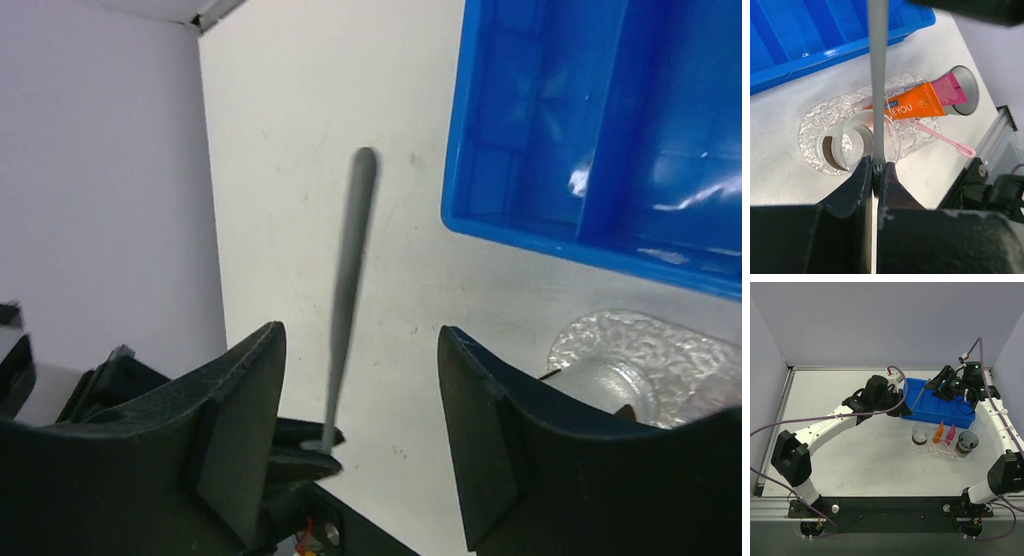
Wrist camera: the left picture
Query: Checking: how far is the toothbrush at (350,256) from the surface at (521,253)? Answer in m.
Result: Approx. 0.268 m
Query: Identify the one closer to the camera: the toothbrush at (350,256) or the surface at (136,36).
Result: The toothbrush at (350,256)
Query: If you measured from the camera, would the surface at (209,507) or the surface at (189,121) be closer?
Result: The surface at (209,507)
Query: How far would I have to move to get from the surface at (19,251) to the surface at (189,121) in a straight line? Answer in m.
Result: Approx. 0.353 m
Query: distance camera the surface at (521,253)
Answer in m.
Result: Approx. 0.378 m
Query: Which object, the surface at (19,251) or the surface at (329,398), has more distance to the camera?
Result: The surface at (19,251)
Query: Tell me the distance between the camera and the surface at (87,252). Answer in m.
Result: Approx. 0.743 m
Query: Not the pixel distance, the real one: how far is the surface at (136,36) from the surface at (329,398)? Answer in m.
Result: Approx. 0.819 m
